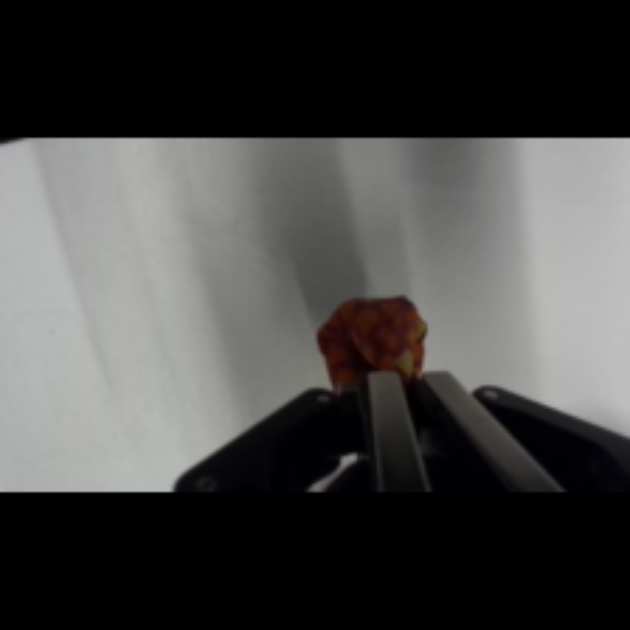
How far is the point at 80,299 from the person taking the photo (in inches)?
9.71

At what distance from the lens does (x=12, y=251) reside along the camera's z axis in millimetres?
239

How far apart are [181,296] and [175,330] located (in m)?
0.026

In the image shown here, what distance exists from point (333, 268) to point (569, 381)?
21.2 centimetres

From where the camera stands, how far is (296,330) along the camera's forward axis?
25.8 cm

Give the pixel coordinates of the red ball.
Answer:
(372,336)

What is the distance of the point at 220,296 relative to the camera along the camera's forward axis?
0.251 meters

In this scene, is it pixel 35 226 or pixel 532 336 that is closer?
pixel 35 226

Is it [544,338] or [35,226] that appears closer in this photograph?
[35,226]

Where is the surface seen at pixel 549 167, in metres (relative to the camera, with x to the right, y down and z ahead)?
(0.170, -0.111, 0.248)

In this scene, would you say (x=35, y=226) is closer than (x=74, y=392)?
Yes

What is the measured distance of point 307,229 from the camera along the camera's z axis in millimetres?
247

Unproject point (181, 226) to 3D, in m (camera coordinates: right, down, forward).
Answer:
(-0.096, -0.066, 0.242)

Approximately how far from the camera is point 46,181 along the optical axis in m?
0.233

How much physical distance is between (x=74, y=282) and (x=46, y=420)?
11.0cm

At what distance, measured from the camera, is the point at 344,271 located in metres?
0.253

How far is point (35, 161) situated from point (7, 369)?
151 mm

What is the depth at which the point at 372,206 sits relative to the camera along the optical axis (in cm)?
24.6
